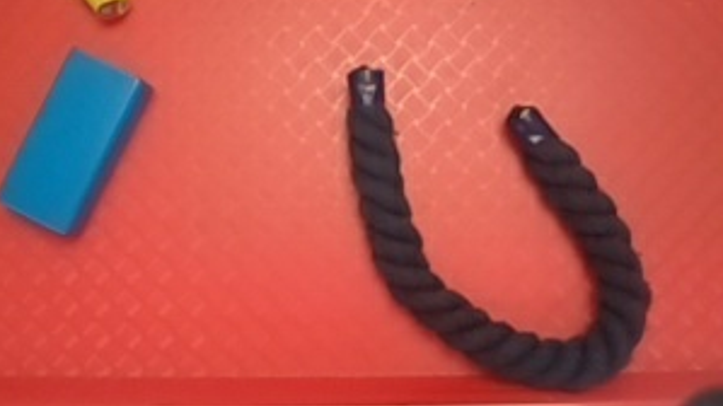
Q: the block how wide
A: 31 millimeters or so.
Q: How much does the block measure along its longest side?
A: Best guess, 62 millimeters.
